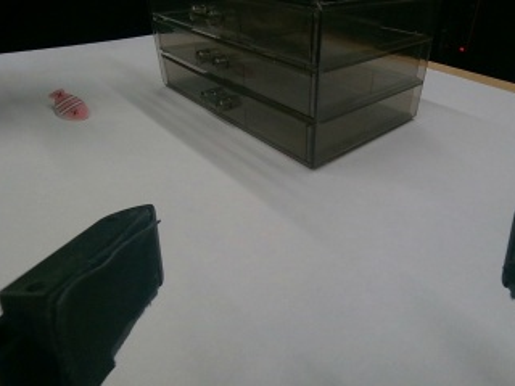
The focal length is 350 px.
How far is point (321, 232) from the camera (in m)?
0.198
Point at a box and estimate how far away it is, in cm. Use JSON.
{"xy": [296, 65], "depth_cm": 21.8}
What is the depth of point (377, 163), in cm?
26.0
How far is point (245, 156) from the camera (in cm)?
26.3
